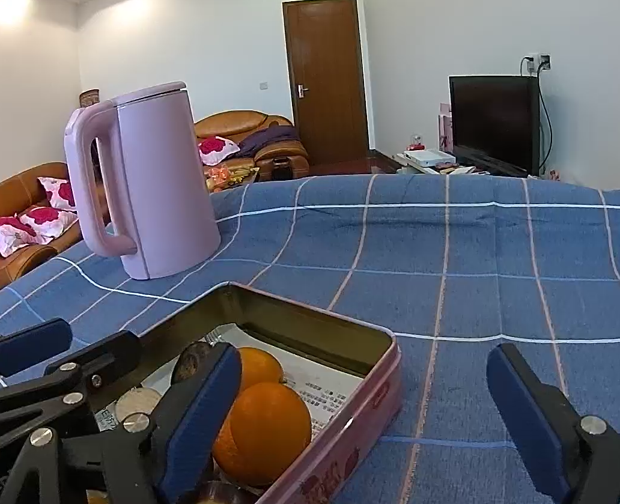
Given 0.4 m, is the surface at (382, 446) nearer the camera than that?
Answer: Yep
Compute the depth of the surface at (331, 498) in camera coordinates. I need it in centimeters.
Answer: Around 14.9 cm
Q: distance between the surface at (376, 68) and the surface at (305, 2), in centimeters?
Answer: Around 120.5 cm
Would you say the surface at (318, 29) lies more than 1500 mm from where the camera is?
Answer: Yep
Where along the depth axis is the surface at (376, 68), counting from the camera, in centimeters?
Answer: Around 366.7 cm
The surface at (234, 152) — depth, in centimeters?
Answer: Around 333.1 cm
